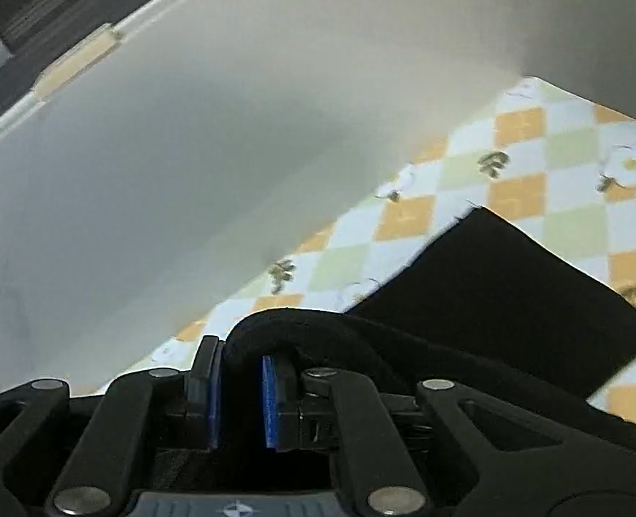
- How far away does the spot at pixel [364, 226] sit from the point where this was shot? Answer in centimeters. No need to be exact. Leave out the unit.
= 52
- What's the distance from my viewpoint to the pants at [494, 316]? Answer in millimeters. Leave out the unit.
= 365
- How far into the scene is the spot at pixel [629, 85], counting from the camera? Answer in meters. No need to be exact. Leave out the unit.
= 0.64
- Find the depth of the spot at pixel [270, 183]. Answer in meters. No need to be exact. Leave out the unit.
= 0.51
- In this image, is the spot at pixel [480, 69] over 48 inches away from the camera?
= No
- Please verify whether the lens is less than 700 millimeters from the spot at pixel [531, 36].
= Yes
